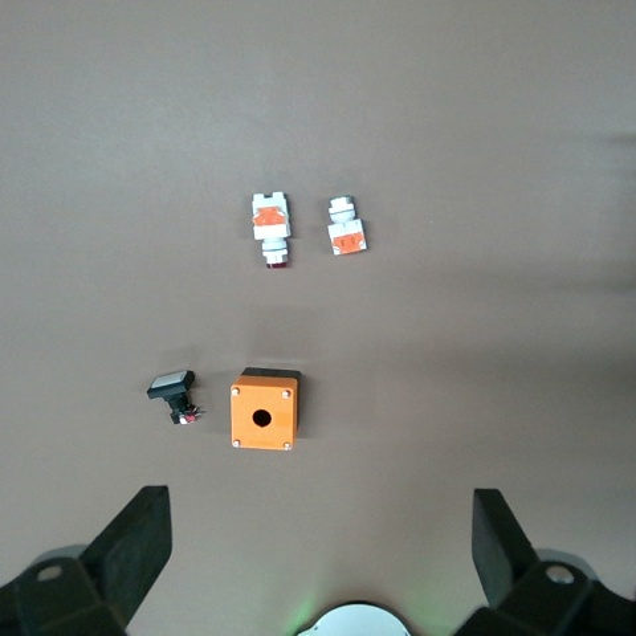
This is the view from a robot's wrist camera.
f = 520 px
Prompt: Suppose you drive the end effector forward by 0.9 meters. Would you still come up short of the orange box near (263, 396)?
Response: no

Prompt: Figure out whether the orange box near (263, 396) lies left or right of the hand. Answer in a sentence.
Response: For the orange box near (263, 396), it's left.

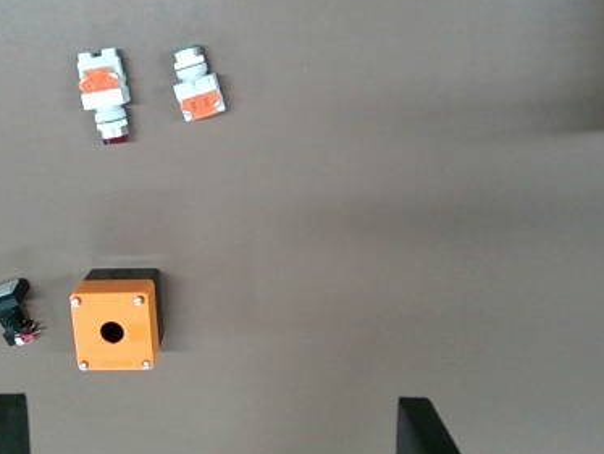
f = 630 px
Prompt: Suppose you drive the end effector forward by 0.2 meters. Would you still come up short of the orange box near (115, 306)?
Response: yes

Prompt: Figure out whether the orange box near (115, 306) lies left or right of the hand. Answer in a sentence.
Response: For the orange box near (115, 306), it's left.

